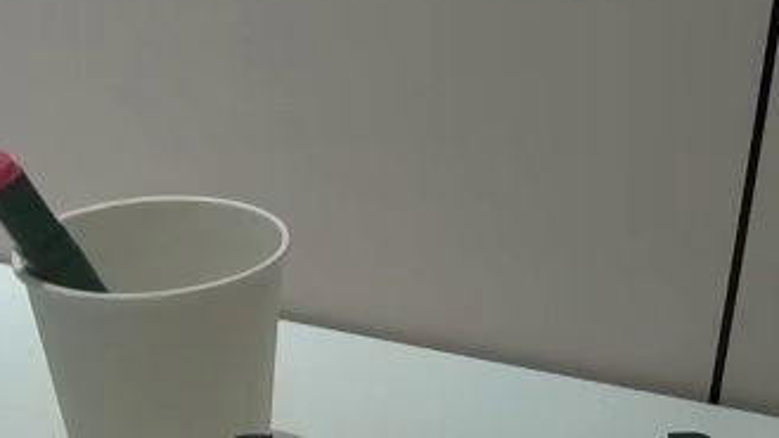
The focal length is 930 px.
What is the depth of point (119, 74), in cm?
49.1
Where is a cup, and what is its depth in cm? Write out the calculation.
Position in the image: (162, 361)
Endpoints: (58, 395), (275, 328)
Apparent size = √((275 − 58)² + (395 − 328)²) = 227 px
Physical size ≈ 7.2 cm
Depth = focal length × physical size / apparent size = 930 × 7.2 / 227 = 29.5 cm
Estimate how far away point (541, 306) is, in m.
0.458
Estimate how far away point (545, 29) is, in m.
0.404
